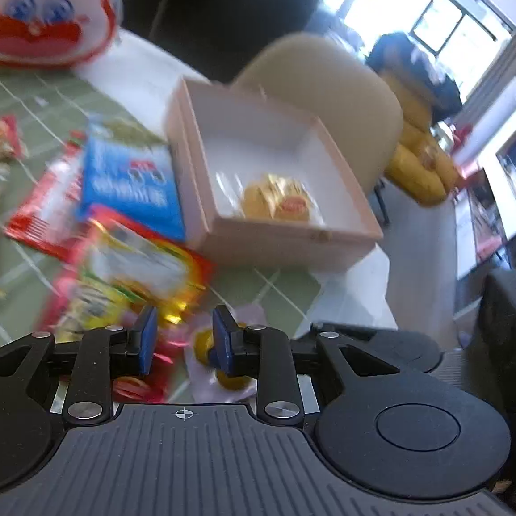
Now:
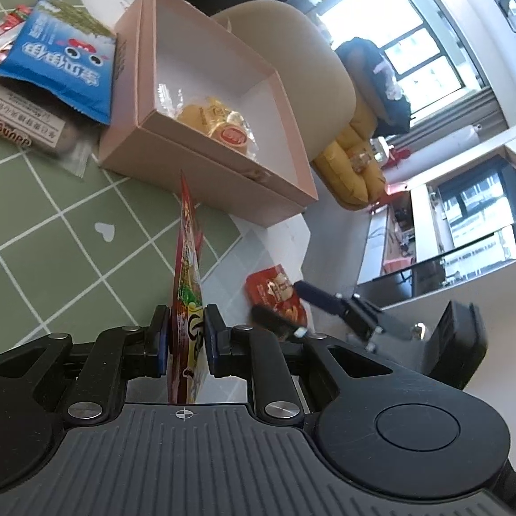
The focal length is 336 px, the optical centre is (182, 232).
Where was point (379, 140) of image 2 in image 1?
[440, 125]
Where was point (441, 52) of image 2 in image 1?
[463, 12]
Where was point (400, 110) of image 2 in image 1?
[448, 91]
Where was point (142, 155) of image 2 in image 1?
[219, 249]
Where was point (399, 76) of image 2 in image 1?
[436, 52]
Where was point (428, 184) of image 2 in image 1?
[497, 154]
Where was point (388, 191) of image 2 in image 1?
[463, 173]
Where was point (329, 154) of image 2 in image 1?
[398, 159]
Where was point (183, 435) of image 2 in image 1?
on the gripper
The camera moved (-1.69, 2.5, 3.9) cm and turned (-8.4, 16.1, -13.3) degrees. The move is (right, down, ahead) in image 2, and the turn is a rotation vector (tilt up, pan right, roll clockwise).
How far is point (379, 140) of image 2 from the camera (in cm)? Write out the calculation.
Match in image 1: (440, 125)
Lens distortion: too large to triangulate
Estimated depth ≈ 298.0 cm
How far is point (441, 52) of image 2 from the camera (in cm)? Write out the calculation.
Match in image 1: (463, 12)
Lens distortion: too large to triangulate
Estimated depth ≈ 280.5 cm
